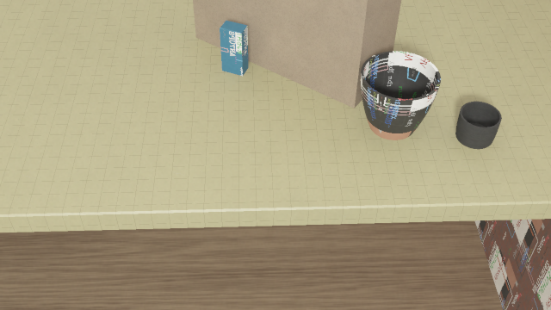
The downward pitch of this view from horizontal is 45°.
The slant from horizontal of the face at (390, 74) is 79°.
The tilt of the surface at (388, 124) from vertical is 15°.
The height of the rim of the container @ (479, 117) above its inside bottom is 0.031 m.
